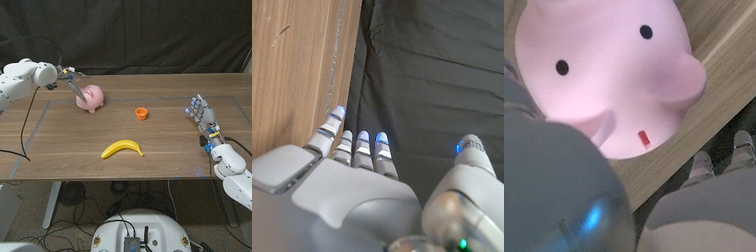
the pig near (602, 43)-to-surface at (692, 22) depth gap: 121 mm
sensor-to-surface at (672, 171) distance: 534 mm
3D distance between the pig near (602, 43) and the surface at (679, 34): 48 mm
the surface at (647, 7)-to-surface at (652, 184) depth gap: 385 mm
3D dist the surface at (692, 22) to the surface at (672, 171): 325 mm
